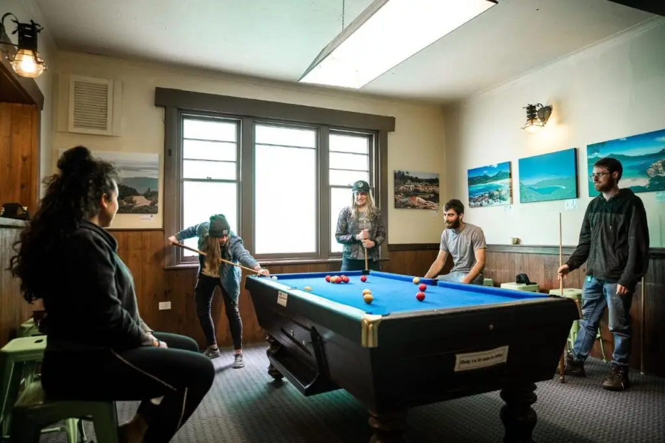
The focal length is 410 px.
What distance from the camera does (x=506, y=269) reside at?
175 inches

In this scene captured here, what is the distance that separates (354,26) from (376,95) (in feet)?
9.00

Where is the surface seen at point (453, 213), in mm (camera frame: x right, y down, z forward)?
(1032, -69, 3484)

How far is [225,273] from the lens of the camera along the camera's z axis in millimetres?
3635

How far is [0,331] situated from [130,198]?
177 cm

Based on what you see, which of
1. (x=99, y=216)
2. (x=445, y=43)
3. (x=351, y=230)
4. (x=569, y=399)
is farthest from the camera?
(x=351, y=230)

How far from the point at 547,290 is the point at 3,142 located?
472cm

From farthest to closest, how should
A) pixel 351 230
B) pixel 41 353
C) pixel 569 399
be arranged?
pixel 351 230
pixel 569 399
pixel 41 353

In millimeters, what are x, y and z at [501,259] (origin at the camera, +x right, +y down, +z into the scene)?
(1864, 420, 4523)

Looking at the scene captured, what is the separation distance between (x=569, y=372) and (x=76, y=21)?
4.67 metres

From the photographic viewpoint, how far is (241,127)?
4320 mm

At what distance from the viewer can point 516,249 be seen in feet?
14.2

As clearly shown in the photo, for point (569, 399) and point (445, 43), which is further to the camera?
point (445, 43)

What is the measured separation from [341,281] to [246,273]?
1551 millimetres

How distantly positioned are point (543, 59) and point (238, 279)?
3.53 m

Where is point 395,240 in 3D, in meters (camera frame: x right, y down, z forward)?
(0.77, 0.23, 5.03)

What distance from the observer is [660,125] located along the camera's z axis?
316cm

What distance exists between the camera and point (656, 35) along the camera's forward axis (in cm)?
318

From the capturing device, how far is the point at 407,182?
5121 millimetres

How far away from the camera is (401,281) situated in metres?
2.99

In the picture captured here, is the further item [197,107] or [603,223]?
[197,107]

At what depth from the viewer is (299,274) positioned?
322 cm
